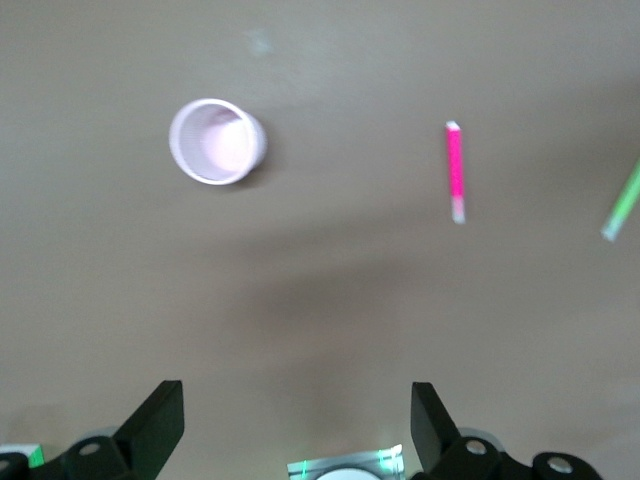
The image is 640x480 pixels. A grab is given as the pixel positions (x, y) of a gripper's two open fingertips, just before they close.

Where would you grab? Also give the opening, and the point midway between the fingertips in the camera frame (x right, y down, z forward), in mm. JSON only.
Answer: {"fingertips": [[182, 171], [256, 180]], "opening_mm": 86, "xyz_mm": [-120, -79, 448]}

